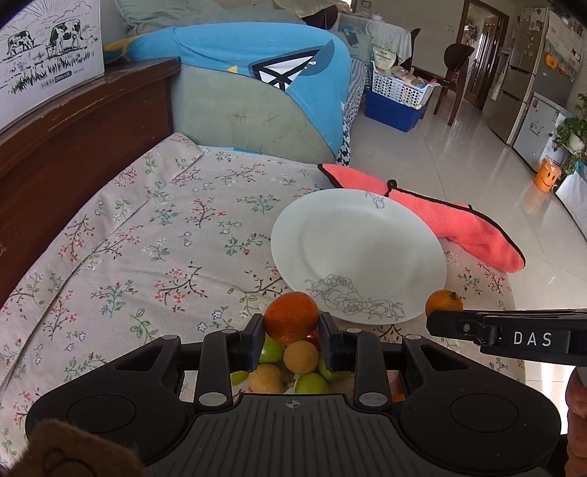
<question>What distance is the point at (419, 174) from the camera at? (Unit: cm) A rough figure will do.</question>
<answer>117cm</answer>
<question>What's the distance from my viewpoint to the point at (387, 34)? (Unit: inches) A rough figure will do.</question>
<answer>64in</answer>
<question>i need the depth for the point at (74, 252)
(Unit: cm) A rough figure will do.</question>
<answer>25cm</answer>
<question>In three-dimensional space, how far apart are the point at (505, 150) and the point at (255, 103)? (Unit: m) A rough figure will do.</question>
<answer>2.78m</answer>
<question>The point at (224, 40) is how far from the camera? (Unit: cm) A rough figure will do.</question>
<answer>33cm</answer>
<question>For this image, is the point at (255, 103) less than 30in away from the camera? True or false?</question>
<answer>true</answer>
